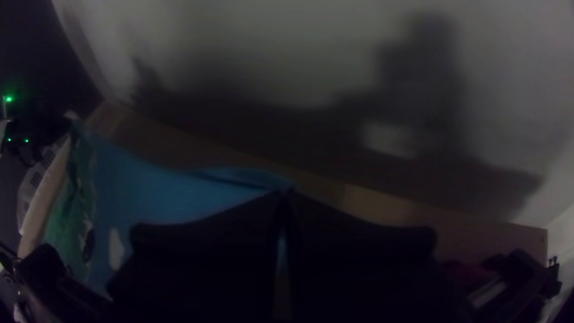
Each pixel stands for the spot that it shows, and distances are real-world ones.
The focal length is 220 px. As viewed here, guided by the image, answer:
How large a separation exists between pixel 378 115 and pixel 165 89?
1.840 feet

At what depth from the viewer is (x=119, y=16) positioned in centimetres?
34.6

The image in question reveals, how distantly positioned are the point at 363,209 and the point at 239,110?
1.107 ft

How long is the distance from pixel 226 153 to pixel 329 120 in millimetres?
183

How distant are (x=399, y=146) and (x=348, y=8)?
9.71 inches

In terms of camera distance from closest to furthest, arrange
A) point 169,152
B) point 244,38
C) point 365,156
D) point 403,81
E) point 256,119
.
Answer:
point 403,81 < point 244,38 < point 169,152 < point 365,156 < point 256,119

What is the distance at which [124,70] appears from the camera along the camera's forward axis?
22.48 inches

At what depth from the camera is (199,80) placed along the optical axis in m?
0.43

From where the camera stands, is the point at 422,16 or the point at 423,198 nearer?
the point at 422,16

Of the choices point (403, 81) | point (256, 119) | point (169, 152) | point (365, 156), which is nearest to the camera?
point (403, 81)

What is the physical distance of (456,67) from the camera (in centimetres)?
18.7

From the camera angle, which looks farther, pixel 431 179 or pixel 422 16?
pixel 431 179

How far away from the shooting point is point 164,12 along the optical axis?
30.0cm

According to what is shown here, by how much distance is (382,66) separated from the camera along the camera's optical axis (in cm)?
24.3

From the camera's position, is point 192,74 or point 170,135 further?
point 192,74

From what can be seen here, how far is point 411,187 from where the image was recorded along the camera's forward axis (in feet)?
1.35

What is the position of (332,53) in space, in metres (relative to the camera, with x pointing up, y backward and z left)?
(0.144, -0.261, -0.062)

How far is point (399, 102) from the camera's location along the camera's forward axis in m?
0.27

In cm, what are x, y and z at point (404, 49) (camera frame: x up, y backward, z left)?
(13.1, -20.8, -14.3)

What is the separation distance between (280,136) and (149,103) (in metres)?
0.56

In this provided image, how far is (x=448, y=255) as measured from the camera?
0.603 ft

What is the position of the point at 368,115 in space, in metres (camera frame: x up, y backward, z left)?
(0.071, -0.322, -0.130)

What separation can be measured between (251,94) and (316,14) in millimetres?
213
